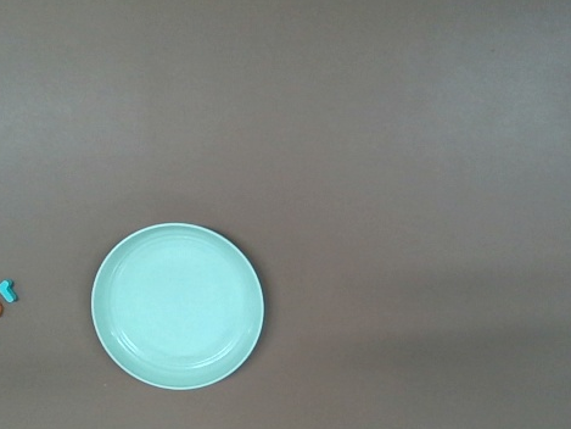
The breadth of the blue plate is about 7.8 inches.
The blue plate has a depth from the camera of 22.0 inches.
